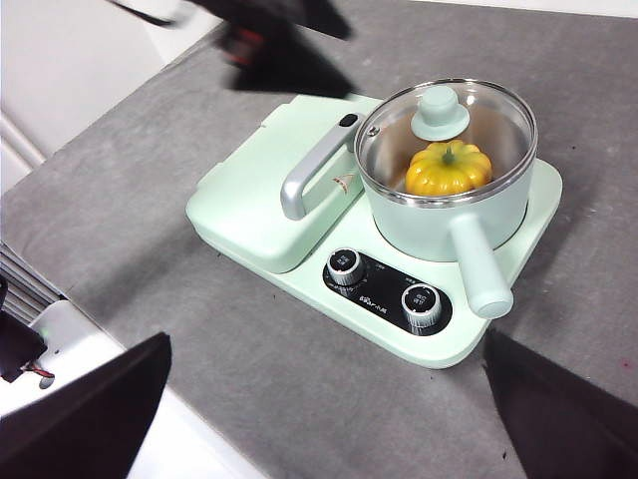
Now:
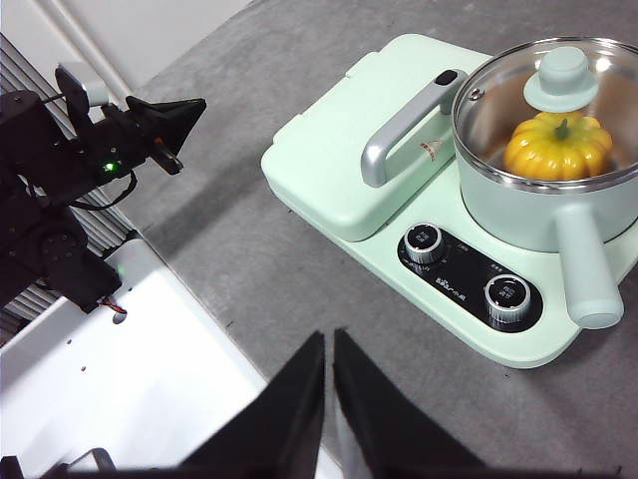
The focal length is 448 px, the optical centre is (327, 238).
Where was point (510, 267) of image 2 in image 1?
[422, 279]
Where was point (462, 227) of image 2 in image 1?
[377, 248]
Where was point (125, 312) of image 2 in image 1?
[52, 376]
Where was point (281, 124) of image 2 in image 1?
[203, 173]
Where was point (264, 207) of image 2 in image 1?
[193, 253]
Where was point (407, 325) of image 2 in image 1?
[339, 347]
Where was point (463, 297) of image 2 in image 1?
[384, 310]
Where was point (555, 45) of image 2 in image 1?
[432, 87]
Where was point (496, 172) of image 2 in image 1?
[399, 194]
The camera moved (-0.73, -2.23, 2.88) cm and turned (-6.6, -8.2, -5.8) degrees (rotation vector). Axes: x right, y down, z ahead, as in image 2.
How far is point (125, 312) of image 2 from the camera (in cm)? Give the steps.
In image 1: (52, 376)
Lens distortion: small
Corrected for the turn = (52, 376) rotated by (6.6, 8.2, 5.8) degrees = (130, 291)
Shift in y = 291 − 312 = -21 px
Pixels from centre = 291 − 238 = 53 px
Depth = (focal length × move down − pixels from centre × move ahead) / shift = (448 × (-2.23) − 53 × 2.88) / (-21) = (-999.04 − 152.64) / (-21) = -1151.68 / (-21) = 54.8 cm
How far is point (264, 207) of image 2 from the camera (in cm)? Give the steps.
In image 1: (193, 253)
Lens distortion: small
Corrected for the turn = (193, 253) rotated by (6.6, 8.2, 5.8) degrees = (262, 192)
Shift in y = 192 − 207 = -15 px
Pixels from centre = 192 − 238 = -46 px
Depth = (focal length × move down − pixels from centre × move ahead) / shift = (448 × (-2.23) − (-46) × 2.88) / (-15) = (-999.04 − (-132.48)) / (-15) = -866.56 / (-15) = 57.8 cm
